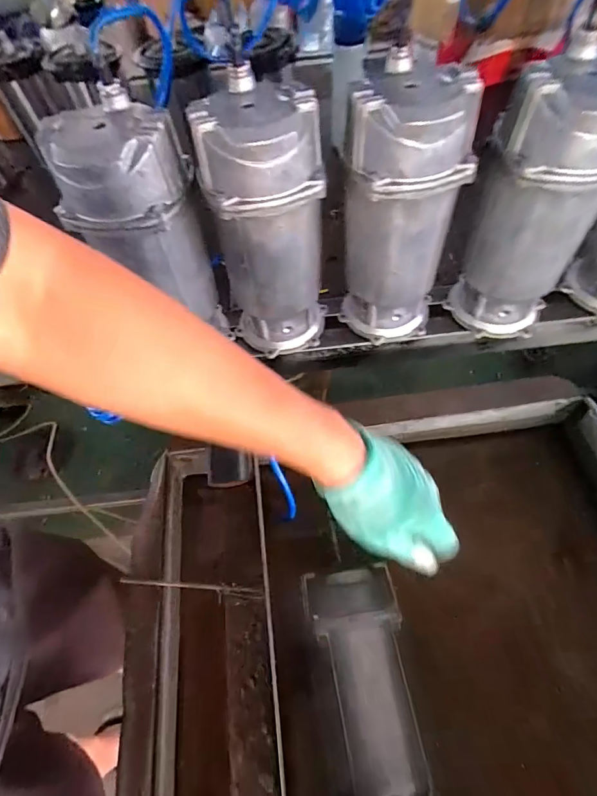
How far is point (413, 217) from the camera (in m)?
0.44
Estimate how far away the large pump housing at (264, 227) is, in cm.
49.9
